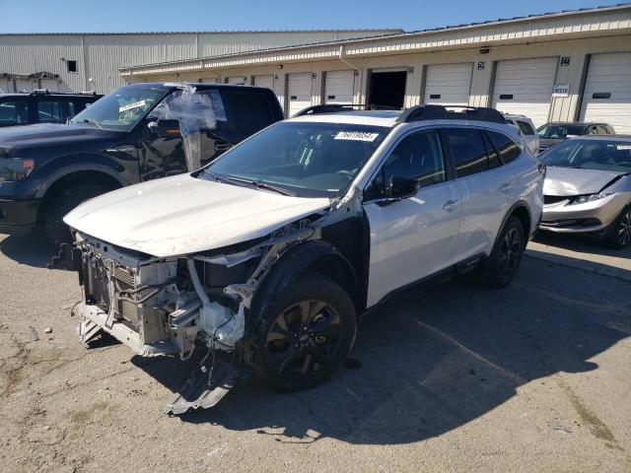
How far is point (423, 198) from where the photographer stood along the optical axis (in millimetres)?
3914

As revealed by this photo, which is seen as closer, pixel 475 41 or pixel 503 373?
pixel 503 373

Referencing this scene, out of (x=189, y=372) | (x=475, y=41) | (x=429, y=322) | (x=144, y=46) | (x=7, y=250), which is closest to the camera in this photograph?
(x=189, y=372)

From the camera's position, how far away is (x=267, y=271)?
2.97m

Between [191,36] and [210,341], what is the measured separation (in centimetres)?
4256

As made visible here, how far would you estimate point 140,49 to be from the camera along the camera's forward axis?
4150 cm

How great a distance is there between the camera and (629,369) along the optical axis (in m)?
3.83

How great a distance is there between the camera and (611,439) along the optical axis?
2949 mm

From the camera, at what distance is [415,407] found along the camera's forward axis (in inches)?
125

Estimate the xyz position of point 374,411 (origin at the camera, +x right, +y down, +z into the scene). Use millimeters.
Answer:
(368, 1097, 3100)

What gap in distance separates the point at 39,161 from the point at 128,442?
380 cm

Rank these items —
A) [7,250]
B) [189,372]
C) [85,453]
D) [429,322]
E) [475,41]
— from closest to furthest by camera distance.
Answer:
[85,453]
[189,372]
[429,322]
[7,250]
[475,41]

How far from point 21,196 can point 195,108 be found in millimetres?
2371

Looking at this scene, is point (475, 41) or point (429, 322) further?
point (475, 41)

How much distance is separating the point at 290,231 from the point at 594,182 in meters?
6.10

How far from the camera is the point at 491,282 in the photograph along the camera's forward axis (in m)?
5.24

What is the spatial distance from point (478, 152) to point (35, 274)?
15.6ft

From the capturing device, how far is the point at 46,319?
4188mm

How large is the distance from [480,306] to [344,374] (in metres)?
2.03

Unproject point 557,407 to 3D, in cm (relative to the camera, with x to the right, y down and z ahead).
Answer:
(159, 112, 325)

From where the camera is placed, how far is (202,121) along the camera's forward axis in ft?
21.5

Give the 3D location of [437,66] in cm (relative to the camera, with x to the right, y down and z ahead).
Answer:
(415, -580, 1686)

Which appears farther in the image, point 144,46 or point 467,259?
point 144,46
